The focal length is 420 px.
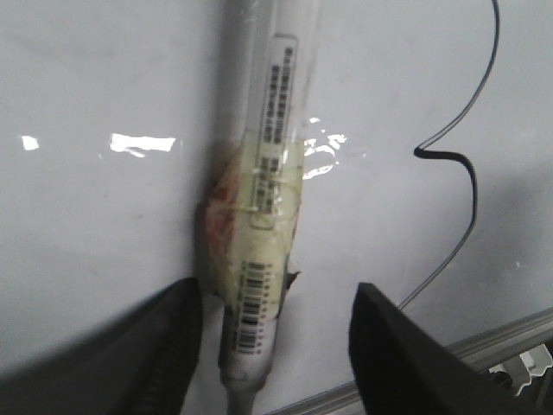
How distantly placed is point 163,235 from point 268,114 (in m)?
0.04

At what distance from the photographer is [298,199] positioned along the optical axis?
10.2cm

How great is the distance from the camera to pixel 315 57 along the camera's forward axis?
4.72 inches

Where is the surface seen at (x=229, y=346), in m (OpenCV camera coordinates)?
(-0.011, 0.037, 0.103)

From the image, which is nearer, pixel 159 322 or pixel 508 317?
pixel 159 322

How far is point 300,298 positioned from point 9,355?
8.2cm

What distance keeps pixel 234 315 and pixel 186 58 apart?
0.06 m

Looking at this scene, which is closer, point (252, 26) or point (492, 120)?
point (252, 26)

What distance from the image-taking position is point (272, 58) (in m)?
0.09

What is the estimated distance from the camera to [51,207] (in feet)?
0.31

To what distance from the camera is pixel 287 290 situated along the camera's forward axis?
0.14m

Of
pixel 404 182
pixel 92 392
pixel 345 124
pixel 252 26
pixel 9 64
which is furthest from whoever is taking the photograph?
pixel 404 182

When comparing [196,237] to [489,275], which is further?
[489,275]

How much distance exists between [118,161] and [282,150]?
0.125ft

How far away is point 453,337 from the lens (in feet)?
0.65

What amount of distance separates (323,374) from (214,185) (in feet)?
0.30

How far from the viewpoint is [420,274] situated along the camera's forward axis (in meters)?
0.17

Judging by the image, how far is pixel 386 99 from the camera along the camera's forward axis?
14.0cm

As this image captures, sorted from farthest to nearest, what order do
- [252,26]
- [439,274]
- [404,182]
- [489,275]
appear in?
[489,275]
[439,274]
[404,182]
[252,26]

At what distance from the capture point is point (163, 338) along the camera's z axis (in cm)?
8.2

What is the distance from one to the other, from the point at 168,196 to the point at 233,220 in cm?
2.0

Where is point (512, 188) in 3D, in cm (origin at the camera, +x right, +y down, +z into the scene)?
(10.4, -0.1, 19.0)

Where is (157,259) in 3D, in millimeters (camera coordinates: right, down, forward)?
(-31, 18, 110)
